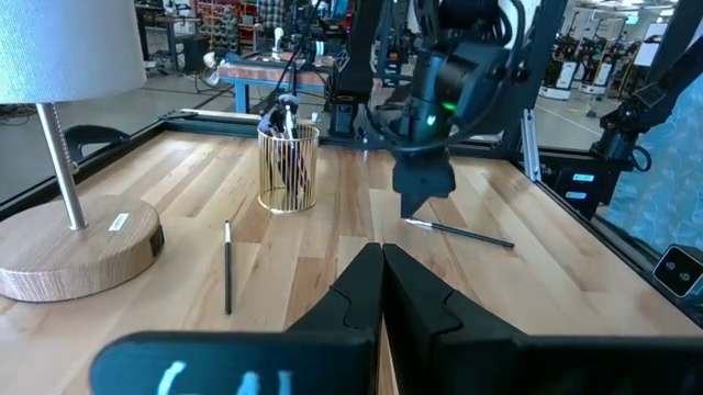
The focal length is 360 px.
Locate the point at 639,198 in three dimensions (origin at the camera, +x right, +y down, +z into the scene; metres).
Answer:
(2.215, -0.023, 2.725)

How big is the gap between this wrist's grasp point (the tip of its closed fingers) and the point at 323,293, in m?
0.248

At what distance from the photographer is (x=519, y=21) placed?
344 mm

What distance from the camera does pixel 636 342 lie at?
0.115 ft

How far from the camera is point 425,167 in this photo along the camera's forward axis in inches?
14.33

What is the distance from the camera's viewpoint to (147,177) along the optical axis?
527 millimetres

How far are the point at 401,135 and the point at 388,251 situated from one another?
0.321 meters

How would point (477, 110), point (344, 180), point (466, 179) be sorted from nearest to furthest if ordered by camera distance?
point (477, 110) < point (344, 180) < point (466, 179)

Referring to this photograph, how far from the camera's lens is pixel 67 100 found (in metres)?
0.242

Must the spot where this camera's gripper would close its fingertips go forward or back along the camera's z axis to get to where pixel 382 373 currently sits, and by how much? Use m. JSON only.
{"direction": "forward", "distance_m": 0.162}

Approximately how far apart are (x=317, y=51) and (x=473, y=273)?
1501mm

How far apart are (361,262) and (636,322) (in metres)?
0.390

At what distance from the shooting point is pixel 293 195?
0.468 metres

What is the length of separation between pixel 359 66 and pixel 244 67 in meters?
1.156

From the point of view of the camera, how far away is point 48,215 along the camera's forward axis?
35.3 centimetres

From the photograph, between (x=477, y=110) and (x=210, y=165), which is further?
(x=210, y=165)

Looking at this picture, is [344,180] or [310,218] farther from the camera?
[344,180]

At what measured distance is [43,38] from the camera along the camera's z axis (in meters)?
0.224

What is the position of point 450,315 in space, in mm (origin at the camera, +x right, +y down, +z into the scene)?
(17, 20, 63)

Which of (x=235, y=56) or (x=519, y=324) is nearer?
(x=519, y=324)

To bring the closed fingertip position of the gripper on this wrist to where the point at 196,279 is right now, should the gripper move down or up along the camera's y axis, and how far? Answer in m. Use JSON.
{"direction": "down", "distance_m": 0.057}

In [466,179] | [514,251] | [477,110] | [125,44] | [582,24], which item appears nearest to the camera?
[125,44]

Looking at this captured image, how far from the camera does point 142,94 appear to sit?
3.939 meters

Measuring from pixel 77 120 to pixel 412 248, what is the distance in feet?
11.878

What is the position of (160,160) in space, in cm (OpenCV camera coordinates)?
(-32.0, -6.7, 58.5)

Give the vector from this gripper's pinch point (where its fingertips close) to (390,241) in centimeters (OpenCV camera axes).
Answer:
(3.4, 3.1, 32.5)

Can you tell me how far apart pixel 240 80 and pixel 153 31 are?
4.035 meters
